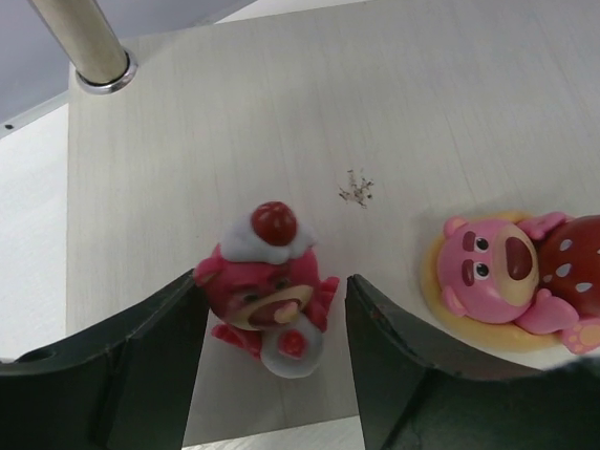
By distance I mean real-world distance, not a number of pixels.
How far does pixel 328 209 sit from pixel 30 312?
0.18 meters

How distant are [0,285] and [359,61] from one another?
0.24m

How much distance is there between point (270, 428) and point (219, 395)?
0.02 metres

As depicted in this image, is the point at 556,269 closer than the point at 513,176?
Yes

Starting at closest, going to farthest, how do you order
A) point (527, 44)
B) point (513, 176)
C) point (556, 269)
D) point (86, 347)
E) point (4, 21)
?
point (86, 347) < point (556, 269) < point (513, 176) < point (527, 44) < point (4, 21)

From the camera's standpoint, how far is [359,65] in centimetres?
20.9

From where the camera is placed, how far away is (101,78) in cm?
20.0

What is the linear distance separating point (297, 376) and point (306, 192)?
7.9cm

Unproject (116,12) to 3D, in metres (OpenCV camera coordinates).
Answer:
(-0.124, -0.144, 0.277)

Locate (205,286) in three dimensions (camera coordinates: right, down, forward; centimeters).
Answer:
(-3.0, 2.0, 13.0)

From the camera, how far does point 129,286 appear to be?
0.556ft

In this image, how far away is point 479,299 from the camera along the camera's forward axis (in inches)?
5.37

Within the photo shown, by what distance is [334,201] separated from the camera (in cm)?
18.3

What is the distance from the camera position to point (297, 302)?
0.428 ft

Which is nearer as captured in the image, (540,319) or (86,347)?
(86,347)

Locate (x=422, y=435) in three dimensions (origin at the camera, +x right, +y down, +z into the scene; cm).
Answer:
(1.9, 3.4, 6.5)

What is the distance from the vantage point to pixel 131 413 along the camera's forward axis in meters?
0.08

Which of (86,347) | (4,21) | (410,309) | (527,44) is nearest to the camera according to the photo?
(86,347)

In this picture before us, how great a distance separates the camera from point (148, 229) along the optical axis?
0.18 metres

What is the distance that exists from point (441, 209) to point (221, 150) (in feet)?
0.34

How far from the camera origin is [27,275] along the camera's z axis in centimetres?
23.8

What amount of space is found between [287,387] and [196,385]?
3.5 centimetres

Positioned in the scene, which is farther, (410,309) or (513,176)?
(513,176)
